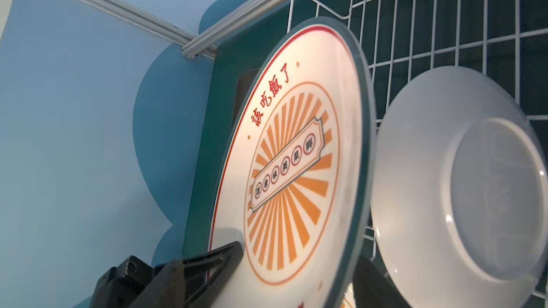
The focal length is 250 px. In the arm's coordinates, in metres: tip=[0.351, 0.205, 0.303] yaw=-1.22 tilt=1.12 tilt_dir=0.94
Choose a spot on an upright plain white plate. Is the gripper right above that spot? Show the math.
Upright plain white plate: at (463, 201)
Spot straight below the gripper: (307, 270)
Gap right in the picture ≈ 0.036 m
Gap up in the picture ≈ 0.036 m
Picture right, in the arm's axes = (cos(yaw), sin(yaw)) = (cos(-1.22), sin(-1.22)) = (0.344, -0.939)
Picture up, in the arm's axes = (-sin(yaw), cos(yaw)) = (0.939, 0.344)
Move = gap right × picture right + gap up × picture up = 0.036 × (0.344, -0.939) + 0.036 × (0.939, 0.344) = (0.046, -0.021) m
Target = tip + move = (0.351, 0.205) + (0.046, -0.021) = (0.397, 0.184) m
Distance to move = √(0.046² + (-0.021)²) = 0.051 m
Lined up (within 0.02 m)? 0.051 ≥ 0.02, so no
